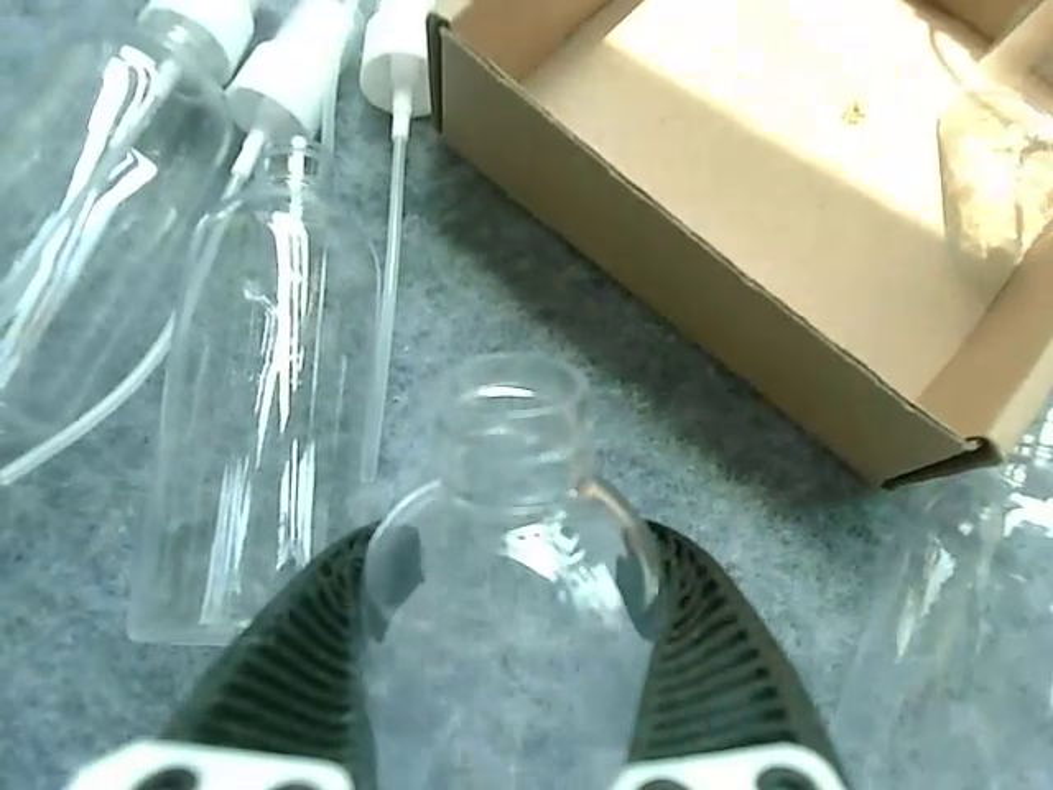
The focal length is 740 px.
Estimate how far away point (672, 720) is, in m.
0.084
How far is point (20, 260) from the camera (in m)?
0.182
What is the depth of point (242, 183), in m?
0.193
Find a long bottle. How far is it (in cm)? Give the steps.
Position in the image: (275, 316)
Edge pixels: (179, 310), (372, 343)
Size in the image = sqrt((372 - 179)**2 + (343 - 310)**2) = 196 px
Physical size ~ 4.7 cm
Distance = focal length * physical size / size in the image = 740 * 4.7 / 196 = 17.7 cm
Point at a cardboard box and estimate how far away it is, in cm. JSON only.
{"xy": [732, 155], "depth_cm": 21.1}
